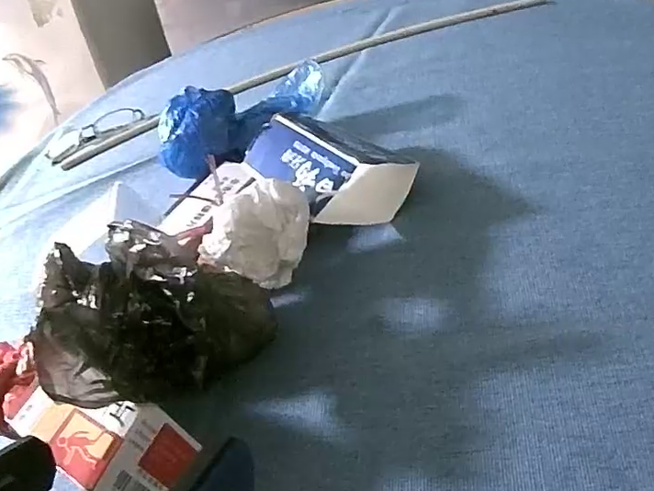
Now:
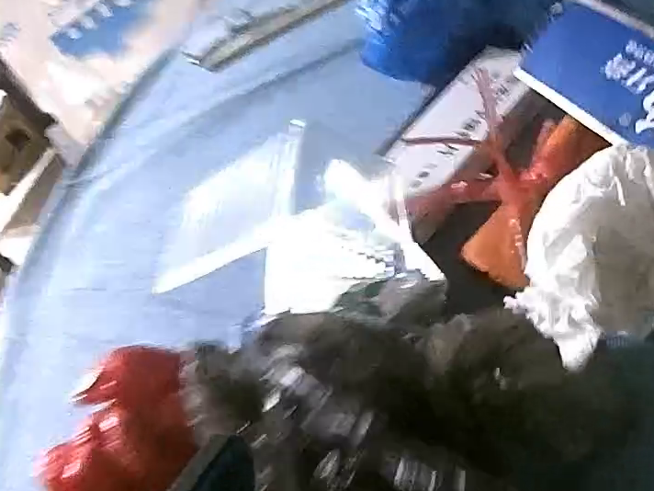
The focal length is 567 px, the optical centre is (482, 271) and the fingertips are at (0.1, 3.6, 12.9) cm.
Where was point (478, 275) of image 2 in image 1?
[196, 255]
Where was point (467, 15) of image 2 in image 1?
[228, 137]
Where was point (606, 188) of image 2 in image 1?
[247, 193]
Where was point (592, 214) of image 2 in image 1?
[239, 212]
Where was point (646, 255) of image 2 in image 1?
[274, 229]
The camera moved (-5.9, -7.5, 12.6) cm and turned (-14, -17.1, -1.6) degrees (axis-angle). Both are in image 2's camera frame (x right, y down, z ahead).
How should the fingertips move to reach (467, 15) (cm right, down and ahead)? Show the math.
Match in image 1: (228, 137)
Lens distortion: too large to triangulate
Depth by eye ≈ 23.9 cm
Right of the camera ≈ -0.7 cm
Down from the camera ≈ -11.6 cm
Offset = (right, down, depth) − fingertips = (-0.7, -11.6, 23.9) − (0.1, 3.6, 12.9) = (-0.8, -15.2, 11.0) cm
Between the fingers? no
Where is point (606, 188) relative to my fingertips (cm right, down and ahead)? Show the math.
Match in image 1: (247, 193)
Lens distortion: too large to triangulate
Depth by eye ≈ 12.2 cm
Right of the camera = (x − centre x) × depth / focal length = (606 − 482) × 12.2 / 567 = 2.7 cm
Down from the camera = (y − centre y) × depth / focal length = (188 − 271) × 12.2 / 567 = -1.8 cm
Offset = (right, down, depth) − fingertips = (2.7, -1.8, 12.2) − (0.1, 3.6, 12.9) = (2.6, -5.4, -0.7) cm
Between the fingers? no
